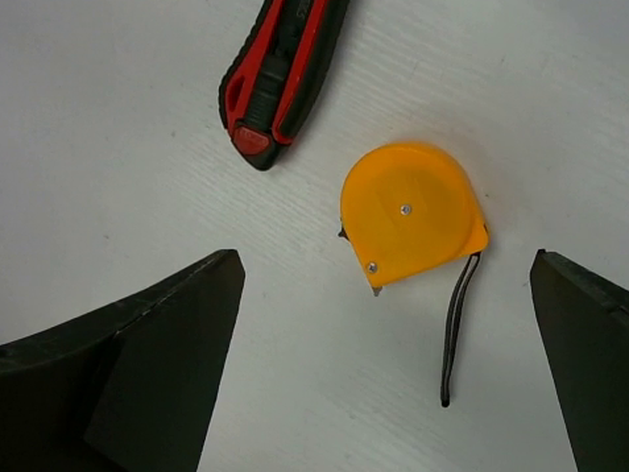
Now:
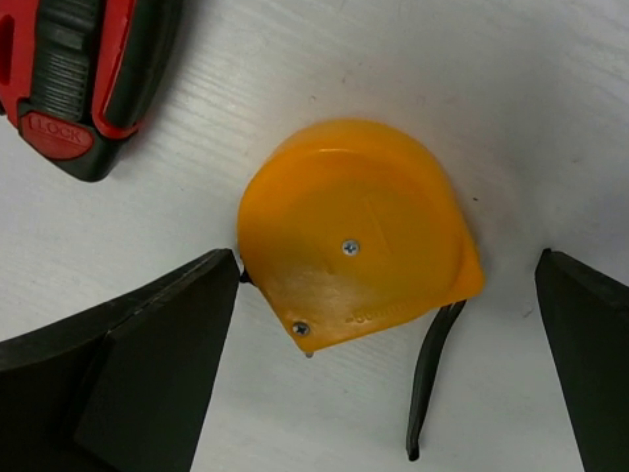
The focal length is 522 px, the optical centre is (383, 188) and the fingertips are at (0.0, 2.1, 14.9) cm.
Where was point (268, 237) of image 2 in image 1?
[358, 202]
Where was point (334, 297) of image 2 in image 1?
[394, 244]
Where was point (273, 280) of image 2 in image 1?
[359, 231]
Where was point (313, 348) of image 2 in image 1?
[378, 284]
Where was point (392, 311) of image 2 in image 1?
[428, 258]
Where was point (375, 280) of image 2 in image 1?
[418, 234]
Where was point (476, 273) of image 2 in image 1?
[483, 235]
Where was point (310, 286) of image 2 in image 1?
[380, 236]
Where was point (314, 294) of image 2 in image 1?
[382, 242]
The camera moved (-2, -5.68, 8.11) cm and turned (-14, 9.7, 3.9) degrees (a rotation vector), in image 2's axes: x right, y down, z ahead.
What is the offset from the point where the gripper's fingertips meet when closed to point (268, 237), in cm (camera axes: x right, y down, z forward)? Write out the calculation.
Match in image 1: (358, 202)
Lens distortion: small
Corrected for the turn = (358, 202) rotated by (14, -9.7, -3.9) degrees = (262, 76)
Parallax in y = 76 − 237 = -161 px
Pixels from centre = 76 − 188 = -112 px
Depth = (focal length × move down − pixels from centre × move ahead) ÷ parallax = (522 × (-5.68) − (-112) × 8.11) ÷ (-161) = (-2964.96 − (-908.32)) ÷ (-161) = -2056.64 ÷ (-161) = 12.8 cm
Right of the camera = (x − centre x) × depth ÷ focal length = (268 − 383) × 12.8 ÷ 522 = -2.8 cm
Down from the camera = (y − centre y) × depth ÷ focal length = (237 − 188) × 12.8 ÷ 522 = 1.2 cm
Offset = (right, down, depth) − fingertips = (-2.8, 1.2, 12.8) − (0.0, 2.1, 14.9) = (-2.8, -0.9, -2.1) cm
Between the fingers? no
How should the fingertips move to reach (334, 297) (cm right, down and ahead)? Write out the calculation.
Match in image 1: (394, 244)
Lens distortion: small
Corrected for the turn = (394, 244) rotated by (14, -9.7, -3.9) degrees = (304, 118)
Parallax in y = 118 − 297 = -179 px
Pixels from centre = 118 − 188 = -70 px
Depth = (focal length × move down − pixels from centre × move ahead) ÷ parallax = (522 × (-5.68) − (-70) × 8.11) ÷ (-179) = (-2964.96 − (-567.7)) ÷ (-179) = -2397.26 ÷ (-179) = 13.4 cm
Right of the camera = (x − centre x) × depth ÷ focal length = (334 − 383) × 13.4 ÷ 522 = -1.3 cm
Down from the camera = (y − centre y) × depth ÷ focal length = (297 − 188) × 13.4 ÷ 522 = 2.8 cm
Offset = (right, down, depth) − fingertips = (-1.3, 2.8, 13.4) − (0.0, 2.1, 14.9) = (-1.3, 0.7, -1.5) cm
Between the fingers? yes
